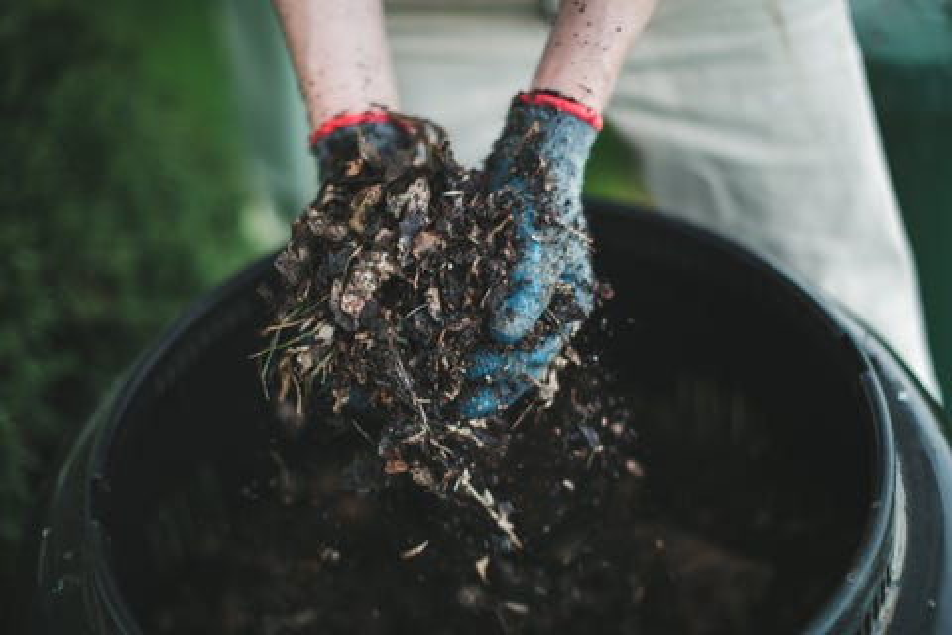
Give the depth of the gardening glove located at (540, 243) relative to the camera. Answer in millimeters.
914 mm
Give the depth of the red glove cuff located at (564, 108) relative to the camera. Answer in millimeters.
975 mm
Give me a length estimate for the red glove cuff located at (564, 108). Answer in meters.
0.063 m
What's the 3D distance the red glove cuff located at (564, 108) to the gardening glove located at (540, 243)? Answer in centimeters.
11.8 cm
